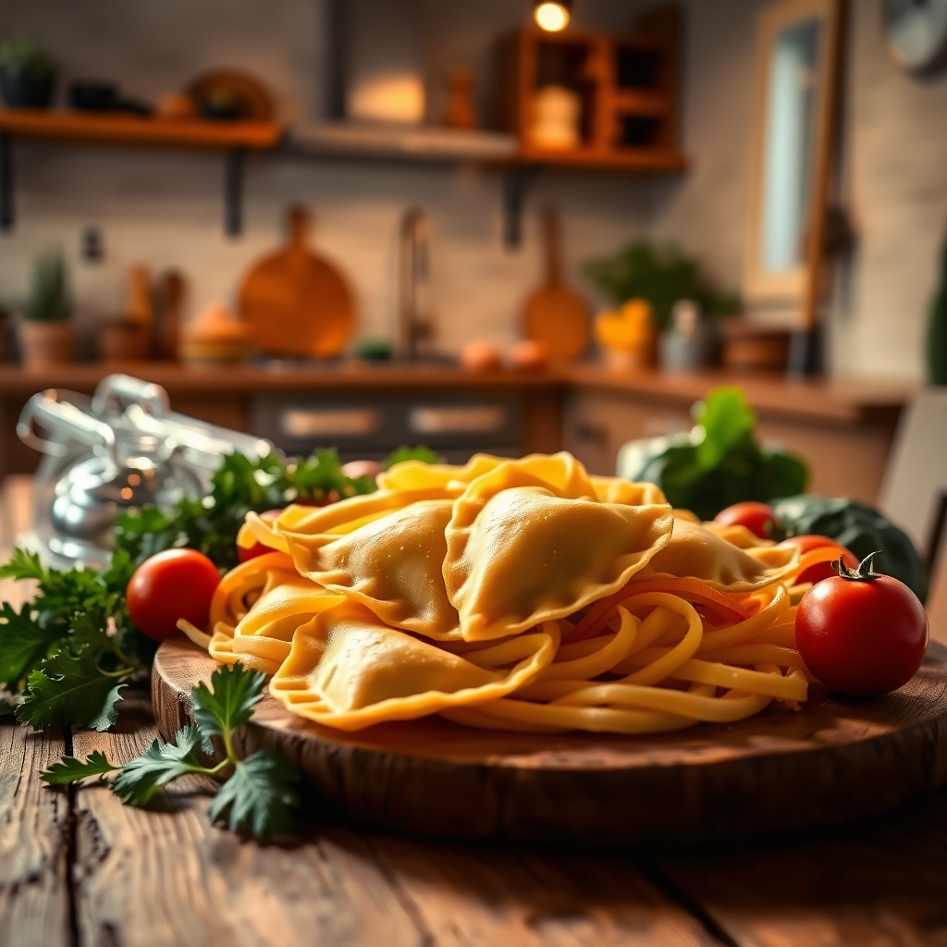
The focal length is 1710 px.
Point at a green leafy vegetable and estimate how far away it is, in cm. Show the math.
Location: (166, 762)
Endpoints: (50, 766), (290, 764)
Apparent size = sqrt((290 - 50)**2 + (766 - 764)**2) = 240 px
Real size ~ 7.0 cm
Distance = focal length * real size / apparent size = 1710 * 7.0 / 240 = 49.9 cm
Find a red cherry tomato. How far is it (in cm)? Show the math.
Location: (862, 633)
Endpoints: (795, 621), (926, 646)
Apparent size = sqrt((926 - 795)**2 + (646 - 621)**2) = 133 px
Real size ~ 4.0 cm
Distance = focal length * real size / apparent size = 1710 * 4.0 / 133 = 51.4 cm
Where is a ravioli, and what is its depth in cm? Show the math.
Location: (389, 671)
Endpoints: (273, 677), (551, 660)
Apparent size = sqrt((551 - 273)**2 + (677 - 660)**2) = 279 px
Real size ~ 8.0 cm
Distance = focal length * real size / apparent size = 1710 * 8.0 / 279 = 49.0 cm
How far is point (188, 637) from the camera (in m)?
0.59
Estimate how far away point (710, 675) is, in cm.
50.4
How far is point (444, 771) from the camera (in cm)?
47.1
